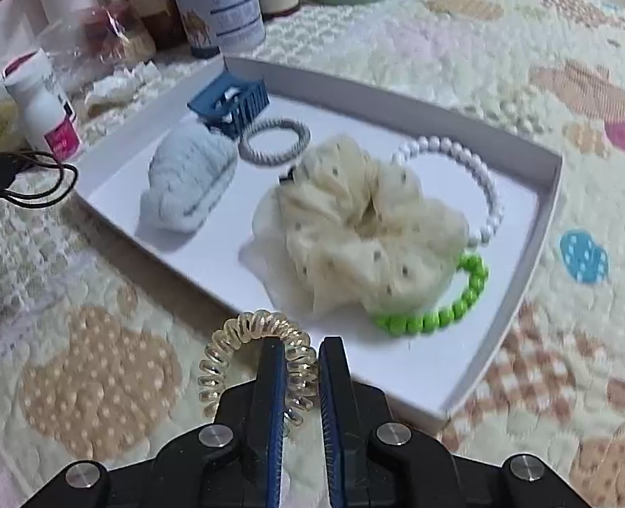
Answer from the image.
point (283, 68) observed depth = 37.7 centimetres
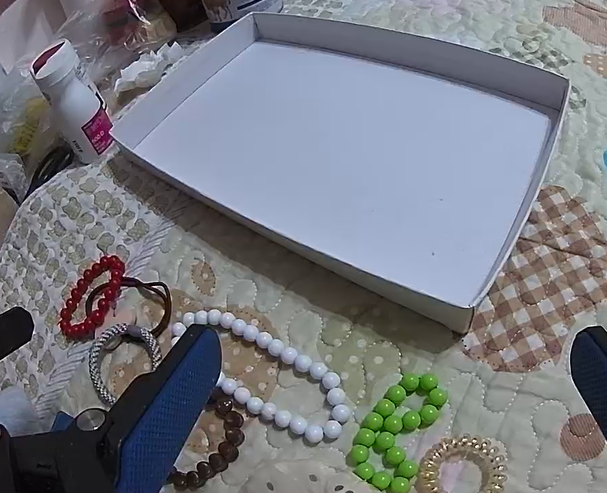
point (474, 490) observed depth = 16.9 centimetres
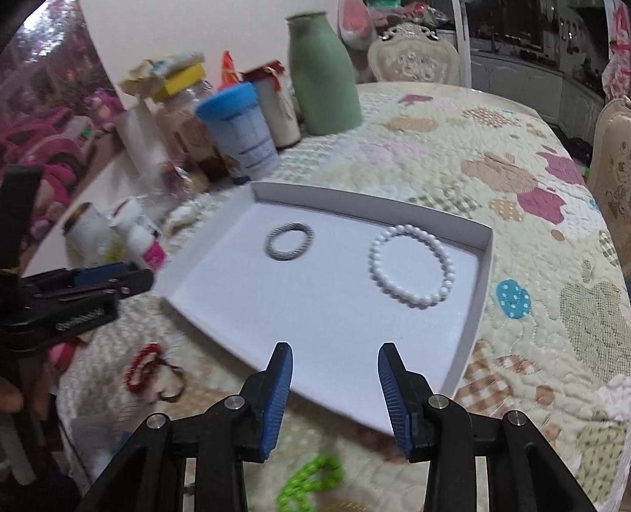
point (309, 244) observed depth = 30.8 centimetres
